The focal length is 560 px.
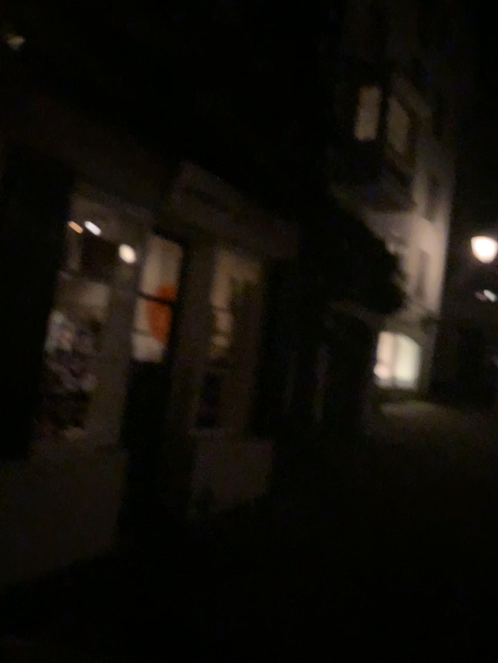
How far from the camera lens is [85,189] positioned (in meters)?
3.52

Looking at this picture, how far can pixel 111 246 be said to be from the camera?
12.6 feet

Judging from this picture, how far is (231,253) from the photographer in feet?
15.7

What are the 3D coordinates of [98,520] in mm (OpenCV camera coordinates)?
(-1007, 1324, 3785)

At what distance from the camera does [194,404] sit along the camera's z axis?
187 inches

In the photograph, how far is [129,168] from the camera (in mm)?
3730

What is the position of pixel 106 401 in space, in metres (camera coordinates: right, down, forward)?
(-1.01, 0.55, 4.02)

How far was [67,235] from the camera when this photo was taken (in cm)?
339

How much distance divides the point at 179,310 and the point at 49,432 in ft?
5.26

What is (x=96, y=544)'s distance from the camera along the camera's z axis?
12.4 ft

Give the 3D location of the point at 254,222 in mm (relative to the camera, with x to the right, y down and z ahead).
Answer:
(52, -861, 4758)

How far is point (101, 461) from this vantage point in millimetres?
3838

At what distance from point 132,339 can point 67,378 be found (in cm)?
65

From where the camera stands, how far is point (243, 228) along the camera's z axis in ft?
15.5
